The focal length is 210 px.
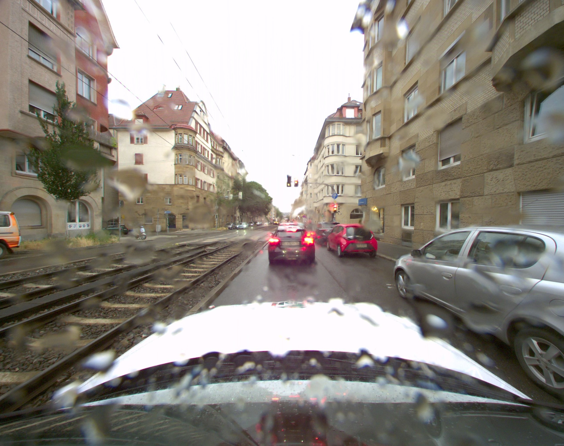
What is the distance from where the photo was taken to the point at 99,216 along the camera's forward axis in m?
18.2

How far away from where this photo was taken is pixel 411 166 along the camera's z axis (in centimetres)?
1185

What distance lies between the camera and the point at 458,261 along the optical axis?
9.51 feet

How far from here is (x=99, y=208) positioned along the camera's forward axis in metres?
18.2

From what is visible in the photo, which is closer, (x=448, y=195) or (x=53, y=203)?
(x=448, y=195)

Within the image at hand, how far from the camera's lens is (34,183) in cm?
1350

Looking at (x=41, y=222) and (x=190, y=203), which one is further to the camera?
(x=190, y=203)

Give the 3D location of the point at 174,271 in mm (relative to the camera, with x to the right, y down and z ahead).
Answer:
(-3626, 1609, 6863)

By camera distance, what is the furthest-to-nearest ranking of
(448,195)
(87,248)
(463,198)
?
(87,248), (448,195), (463,198)

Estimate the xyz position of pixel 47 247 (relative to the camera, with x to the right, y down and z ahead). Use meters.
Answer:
(-12.03, 1.26, 10.67)

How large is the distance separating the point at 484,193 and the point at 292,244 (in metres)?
6.83

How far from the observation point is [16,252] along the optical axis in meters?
9.17

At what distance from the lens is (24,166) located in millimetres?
15180

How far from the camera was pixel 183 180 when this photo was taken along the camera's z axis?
34.2 m

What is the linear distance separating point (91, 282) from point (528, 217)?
1232 centimetres

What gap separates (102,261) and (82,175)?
23.9 feet

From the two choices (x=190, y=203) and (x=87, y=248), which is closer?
(x=87, y=248)

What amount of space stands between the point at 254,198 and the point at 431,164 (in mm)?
51242

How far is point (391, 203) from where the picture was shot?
13.8 m

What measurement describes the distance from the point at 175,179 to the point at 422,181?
3471 cm

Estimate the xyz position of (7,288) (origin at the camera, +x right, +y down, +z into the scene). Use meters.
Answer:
(-6.80, 1.61, 5.15)

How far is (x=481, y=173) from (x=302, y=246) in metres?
6.70

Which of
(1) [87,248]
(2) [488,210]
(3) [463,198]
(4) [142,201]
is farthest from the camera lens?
(4) [142,201]
